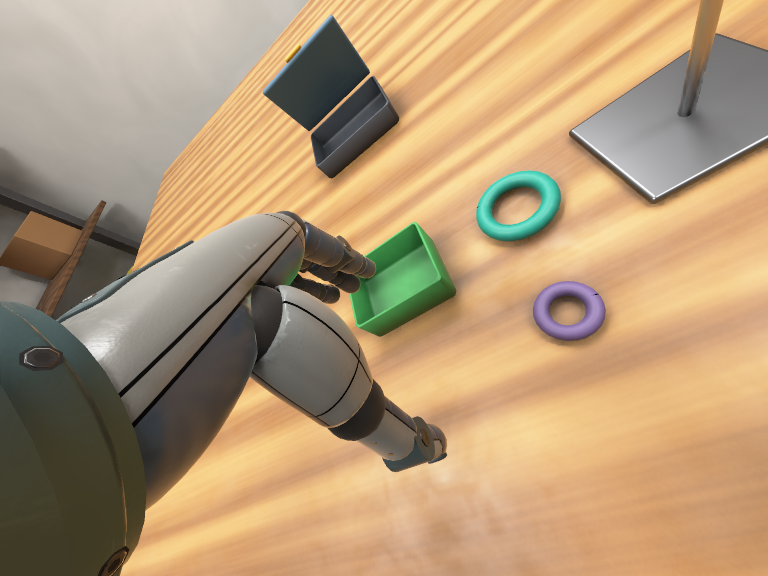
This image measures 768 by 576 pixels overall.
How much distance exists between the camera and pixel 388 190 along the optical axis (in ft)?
1.362

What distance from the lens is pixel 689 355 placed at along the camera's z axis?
0.610 ft

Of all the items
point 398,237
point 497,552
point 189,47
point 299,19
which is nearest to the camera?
point 497,552

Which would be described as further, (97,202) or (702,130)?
(97,202)

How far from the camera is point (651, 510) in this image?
0.171 m

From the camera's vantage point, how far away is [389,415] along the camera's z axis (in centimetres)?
10.7

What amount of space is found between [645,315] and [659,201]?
0.292 feet

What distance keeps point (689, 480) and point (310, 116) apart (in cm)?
61.8

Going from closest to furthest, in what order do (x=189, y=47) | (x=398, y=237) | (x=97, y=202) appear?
(x=398, y=237), (x=189, y=47), (x=97, y=202)

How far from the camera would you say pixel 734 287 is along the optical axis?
0.186 m

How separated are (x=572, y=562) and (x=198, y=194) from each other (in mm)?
1144

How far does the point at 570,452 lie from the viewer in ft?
0.658

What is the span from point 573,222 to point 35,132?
8.403ft

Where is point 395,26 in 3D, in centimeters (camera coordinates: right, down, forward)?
(2.3, -52.4, 59.7)

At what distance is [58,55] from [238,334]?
89.79 inches

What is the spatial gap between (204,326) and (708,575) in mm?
262

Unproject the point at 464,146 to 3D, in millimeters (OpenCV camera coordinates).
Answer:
(98, -173, 364)

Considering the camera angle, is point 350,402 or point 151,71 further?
point 151,71

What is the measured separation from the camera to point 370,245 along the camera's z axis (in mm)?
393

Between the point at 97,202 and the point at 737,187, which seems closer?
the point at 737,187

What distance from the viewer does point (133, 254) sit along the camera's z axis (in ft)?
7.004

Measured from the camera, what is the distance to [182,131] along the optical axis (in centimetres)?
176.0

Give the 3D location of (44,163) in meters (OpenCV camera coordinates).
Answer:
(-1.963, -0.720, 1.723)
